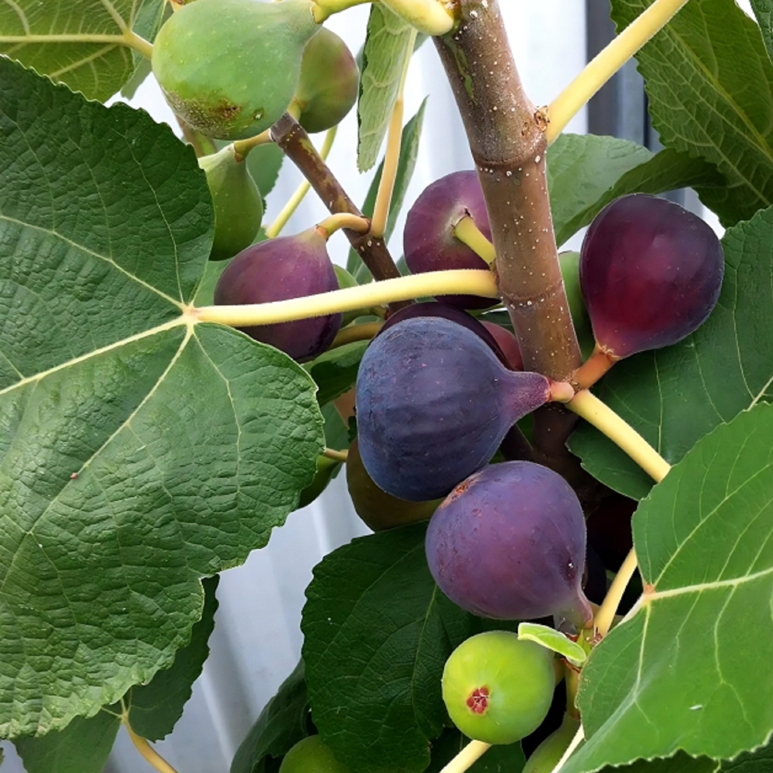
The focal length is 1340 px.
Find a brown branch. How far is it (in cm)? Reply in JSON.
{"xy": [333, 195], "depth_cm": 48.4}
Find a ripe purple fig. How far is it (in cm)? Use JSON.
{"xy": [436, 405], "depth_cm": 37.7}
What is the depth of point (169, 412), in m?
0.400
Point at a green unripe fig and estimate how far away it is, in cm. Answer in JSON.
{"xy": [232, 62], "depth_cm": 35.7}
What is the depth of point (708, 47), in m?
0.459
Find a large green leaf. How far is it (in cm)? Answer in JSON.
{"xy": [728, 89], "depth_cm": 47.0}
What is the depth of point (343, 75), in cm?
48.2
